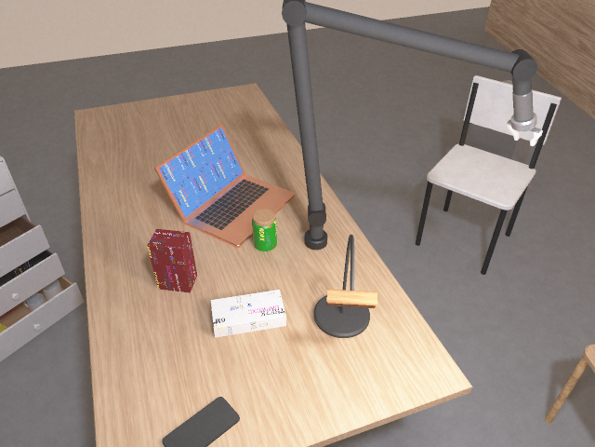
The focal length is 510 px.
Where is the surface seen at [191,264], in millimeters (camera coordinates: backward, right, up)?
(-1408, -293, -115)

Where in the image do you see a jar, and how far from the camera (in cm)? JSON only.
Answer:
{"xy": [264, 230], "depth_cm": 148.7}

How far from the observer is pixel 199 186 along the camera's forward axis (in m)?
1.685

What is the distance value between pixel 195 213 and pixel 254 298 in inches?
17.82

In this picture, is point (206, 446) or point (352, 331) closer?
point (206, 446)

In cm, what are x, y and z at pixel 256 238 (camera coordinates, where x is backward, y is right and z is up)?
(-152.0, -12.4, -4.6)

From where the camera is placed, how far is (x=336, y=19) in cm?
112.1

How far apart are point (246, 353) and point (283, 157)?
903 millimetres

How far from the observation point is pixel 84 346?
2309mm

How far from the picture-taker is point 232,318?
1.296m

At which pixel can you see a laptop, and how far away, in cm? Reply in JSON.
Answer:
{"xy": [218, 189], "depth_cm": 174.6}

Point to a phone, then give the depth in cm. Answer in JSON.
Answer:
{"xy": [204, 426], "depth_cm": 110.8}

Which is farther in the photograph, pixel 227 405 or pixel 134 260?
pixel 134 260

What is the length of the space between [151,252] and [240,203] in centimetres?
44.6

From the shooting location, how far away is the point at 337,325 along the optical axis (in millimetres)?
1309

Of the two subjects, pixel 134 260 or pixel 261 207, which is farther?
pixel 261 207

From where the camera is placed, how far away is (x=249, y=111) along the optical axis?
224.6 centimetres

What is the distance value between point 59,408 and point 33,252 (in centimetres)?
70.5

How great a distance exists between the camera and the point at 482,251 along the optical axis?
280.2 cm

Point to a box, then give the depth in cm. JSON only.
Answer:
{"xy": [247, 313], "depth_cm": 131.0}

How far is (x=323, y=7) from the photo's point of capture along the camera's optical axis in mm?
1120
